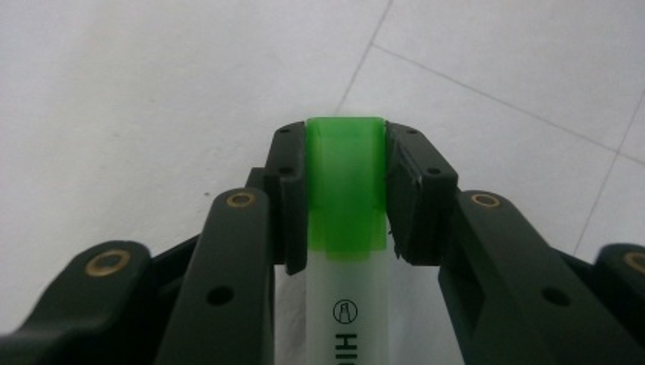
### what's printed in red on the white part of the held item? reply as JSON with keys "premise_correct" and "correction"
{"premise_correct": false, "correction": "The printing on the white part is black, not red: a small circular symbol with letters below it starting with HI."}

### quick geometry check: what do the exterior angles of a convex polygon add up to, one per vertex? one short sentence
They always add up to 360 degrees.

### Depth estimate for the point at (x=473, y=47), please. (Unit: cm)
11.8 cm.

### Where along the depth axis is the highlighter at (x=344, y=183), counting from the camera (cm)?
9.4 cm.

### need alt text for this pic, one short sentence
A black two-jaw gripper holds a marker-like item with a bright green top above a pale surface.

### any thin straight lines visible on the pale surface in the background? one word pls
Yes

